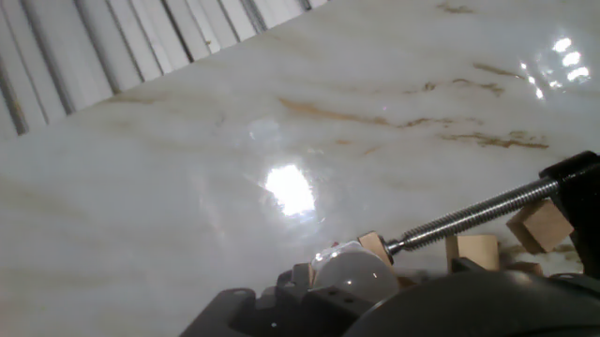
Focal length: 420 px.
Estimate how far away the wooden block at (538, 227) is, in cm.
31.7
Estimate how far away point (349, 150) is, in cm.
35.9
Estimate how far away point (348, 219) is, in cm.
35.0
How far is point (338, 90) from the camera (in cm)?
36.7
